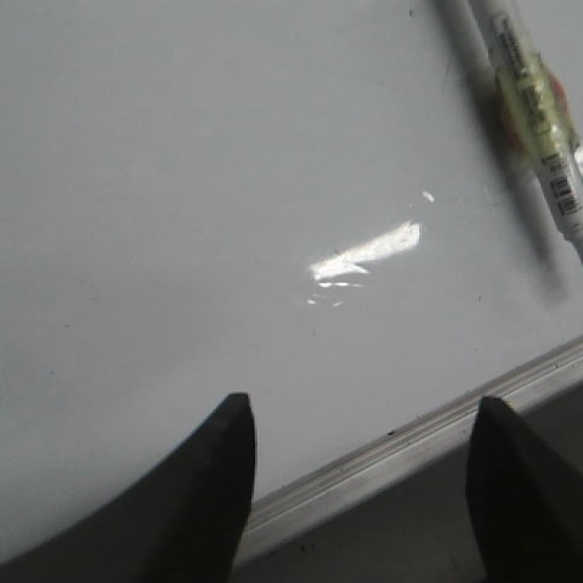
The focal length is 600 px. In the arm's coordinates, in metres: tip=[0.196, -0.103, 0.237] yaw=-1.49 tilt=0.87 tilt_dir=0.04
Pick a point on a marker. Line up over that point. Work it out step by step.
Marker: at (539, 135)
Where the gripper would land: (333, 517)
Gap right in the image ≈ 0.064 m
Gap up in the image ≈ 0.121 m
Image right, in the arm's axes = (cos(yaw), sin(yaw)) = (cos(-1.49), sin(-1.49)) = (0.081, -0.997)
Image up, in the arm's axes = (-sin(yaw), cos(yaw)) = (0.997, 0.081)
Move = gap right × image right + gap up × image up = 0.064 × (0.081, -0.997) + 0.121 × (0.997, 0.081) = (0.126, -0.054) m
Goal = tip + move = (0.196, -0.103) + (0.126, -0.054) = (0.322, -0.157) m
Distance to move = √(0.126² + (-0.054)²) = 0.137 m
Lined up before moving (within 0.02 m)? 0.137 ≥ 0.02, so no
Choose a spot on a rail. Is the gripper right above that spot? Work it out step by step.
Rail: at (511, 388)
Where the gripper would land: (333, 517)
Gap right in the image ≈ 0.071 m
Gap up in the image ≈ 0.052 m
Image right, in the arm's axes = (cos(yaw), sin(yaw)) = (cos(-1.49), sin(-1.49)) = (0.081, -0.997)
Image up, in the arm's axes = (-sin(yaw), cos(yaw)) = (0.997, 0.081)
Move = gap right × image right + gap up × image up = 0.071 × (0.081, -0.997) + 0.052 × (0.997, 0.081) = (0.058, -0.067) m
Goal = tip + move = (0.196, -0.103) + (0.058, -0.067) = (0.254, -0.170) m
Distance to move = √(0.058² + (-0.067)²) = 0.089 m
Lined up (within 0.02 m)? 0.089 ≥ 0.02, so no
